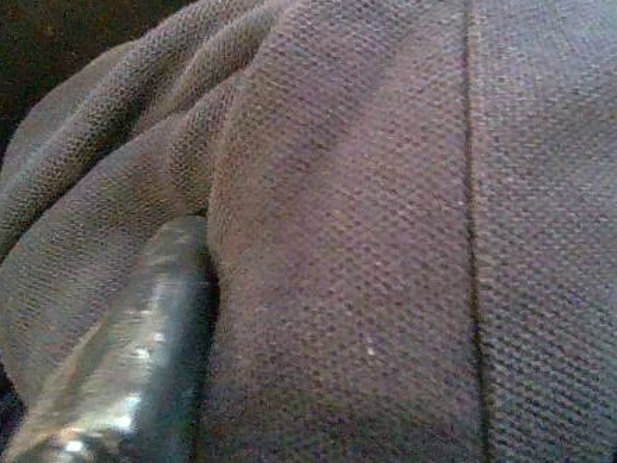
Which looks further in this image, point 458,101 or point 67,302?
point 67,302

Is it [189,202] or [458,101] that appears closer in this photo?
[458,101]

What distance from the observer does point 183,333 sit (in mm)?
68

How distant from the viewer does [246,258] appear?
7.4cm

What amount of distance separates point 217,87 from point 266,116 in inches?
1.25

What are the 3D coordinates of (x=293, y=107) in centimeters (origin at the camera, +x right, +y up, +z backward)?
(-0.2, 1.6, -7.2)

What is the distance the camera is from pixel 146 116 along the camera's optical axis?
0.115m

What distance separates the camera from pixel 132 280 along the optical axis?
7.7 cm

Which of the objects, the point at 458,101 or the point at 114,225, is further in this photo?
the point at 114,225

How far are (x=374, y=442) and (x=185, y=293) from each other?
0.097 ft

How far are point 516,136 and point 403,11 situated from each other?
0.024 metres

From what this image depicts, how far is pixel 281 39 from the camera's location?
0.240 ft

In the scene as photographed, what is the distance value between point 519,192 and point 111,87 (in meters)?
0.087

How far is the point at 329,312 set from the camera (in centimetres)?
6.3

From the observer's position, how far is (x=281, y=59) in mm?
73

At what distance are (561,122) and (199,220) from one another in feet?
0.187

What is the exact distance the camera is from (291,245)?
6.8 cm

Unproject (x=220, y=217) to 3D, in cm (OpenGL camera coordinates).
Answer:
(-1.2, 0.2, -7.9)

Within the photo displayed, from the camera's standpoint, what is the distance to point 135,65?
0.115 meters

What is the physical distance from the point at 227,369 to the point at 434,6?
2.11 inches

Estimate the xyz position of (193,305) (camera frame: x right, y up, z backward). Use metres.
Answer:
(-0.014, -0.009, -0.073)
